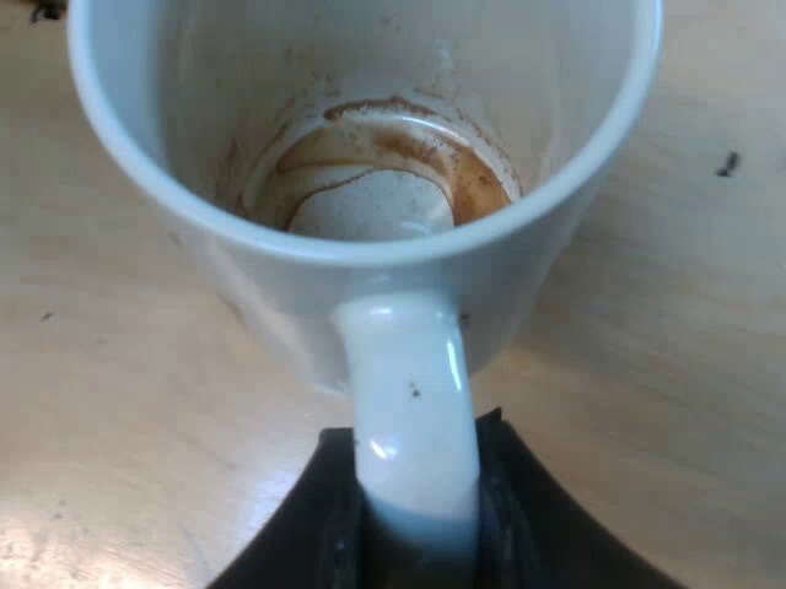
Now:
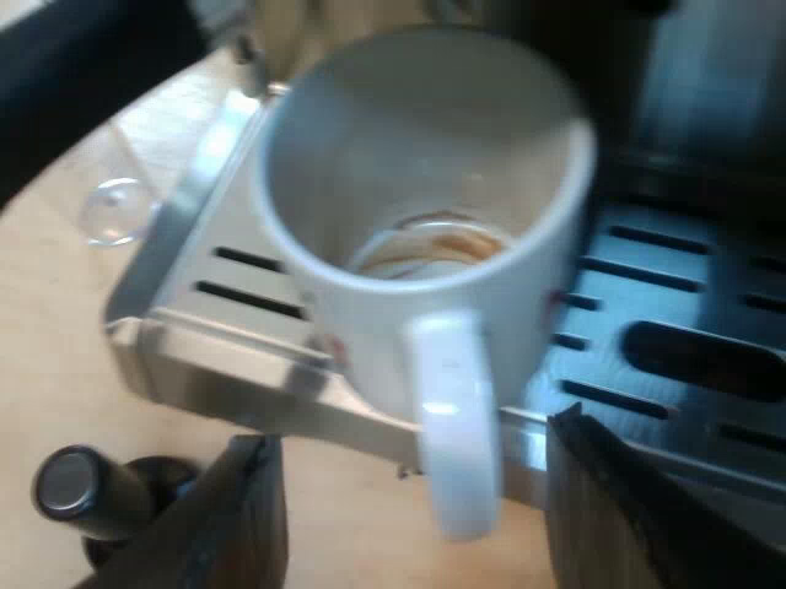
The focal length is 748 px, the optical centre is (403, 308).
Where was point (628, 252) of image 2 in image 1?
out of view
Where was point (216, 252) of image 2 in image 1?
out of view
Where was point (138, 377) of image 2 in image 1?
out of view
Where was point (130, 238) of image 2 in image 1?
out of view
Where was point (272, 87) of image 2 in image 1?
out of view
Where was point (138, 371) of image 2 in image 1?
out of view
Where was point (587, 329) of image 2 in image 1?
out of view
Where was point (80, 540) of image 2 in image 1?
out of view
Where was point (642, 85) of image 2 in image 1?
out of view
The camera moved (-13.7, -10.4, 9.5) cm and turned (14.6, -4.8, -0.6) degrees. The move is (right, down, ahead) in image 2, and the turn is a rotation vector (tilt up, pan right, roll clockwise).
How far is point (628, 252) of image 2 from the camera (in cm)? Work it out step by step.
Match in image 1: out of view, so can't triangulate
Depth ≈ 26.9 cm
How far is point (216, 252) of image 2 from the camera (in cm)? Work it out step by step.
Match in image 1: out of view, so can't triangulate
Depth ≈ 29.0 cm
